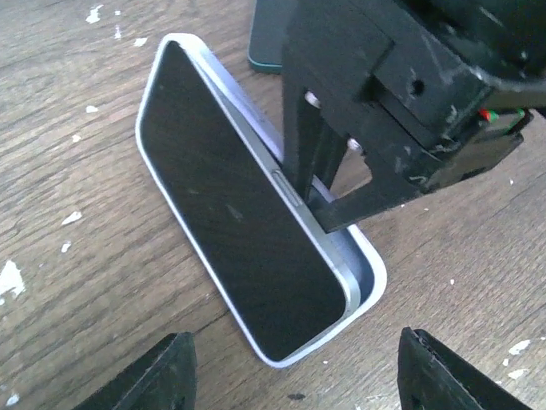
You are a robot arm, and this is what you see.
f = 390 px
From where this photo was taken, how far away is the point at (350, 41)? Roughly is fine. Tell me briefly.
That's 8cm.
Between the point at (350, 41) and the point at (3, 37), what's the distance? Roughly is fine. Tell me briefly.
Just about 30cm.
Compared with the point at (174, 212), is the point at (257, 260) farther from the camera? True or false?
False
What's the depth to the point at (495, 53)? Roughly is fine. Tell me briefly.
The camera is 9cm from the point at (495, 53).
Work out whether the point at (284, 305) or the point at (79, 260) is the more distant one. Tell me briefly.
The point at (79, 260) is the more distant one.
